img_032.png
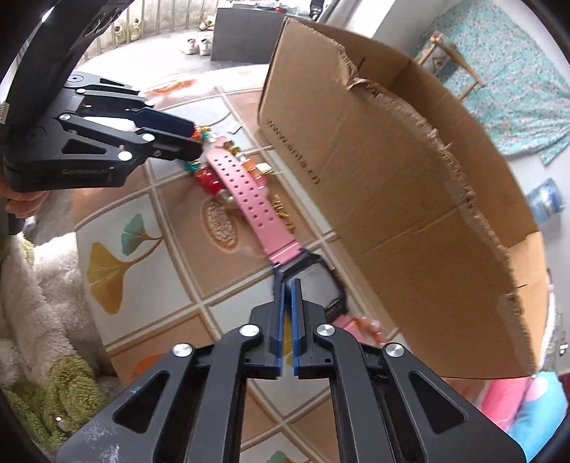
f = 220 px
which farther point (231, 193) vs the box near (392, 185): Point (231, 193)
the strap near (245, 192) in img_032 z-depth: 19 cm
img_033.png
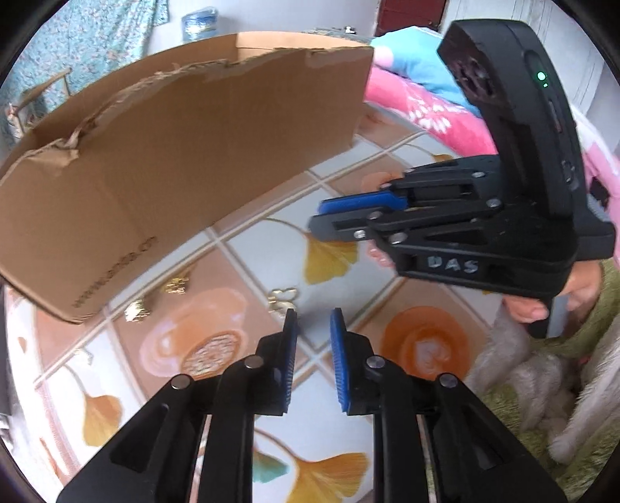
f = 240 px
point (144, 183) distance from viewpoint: 10 cm
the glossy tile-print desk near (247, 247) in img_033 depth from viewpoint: 16 cm
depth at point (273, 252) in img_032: 18 cm
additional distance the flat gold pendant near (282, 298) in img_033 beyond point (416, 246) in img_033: 5 cm
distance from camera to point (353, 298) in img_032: 19 cm
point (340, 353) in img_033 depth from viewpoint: 9 cm
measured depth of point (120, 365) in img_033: 10 cm
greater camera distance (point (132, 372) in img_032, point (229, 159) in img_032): Point (229, 159) in img_032
